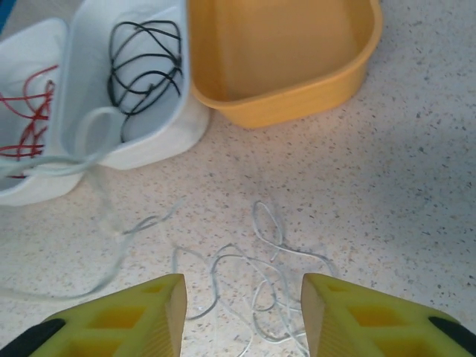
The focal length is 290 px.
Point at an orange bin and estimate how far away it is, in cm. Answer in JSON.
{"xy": [275, 61], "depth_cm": 30.9}
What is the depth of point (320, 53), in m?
0.29
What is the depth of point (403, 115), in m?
0.25
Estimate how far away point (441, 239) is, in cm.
21.3
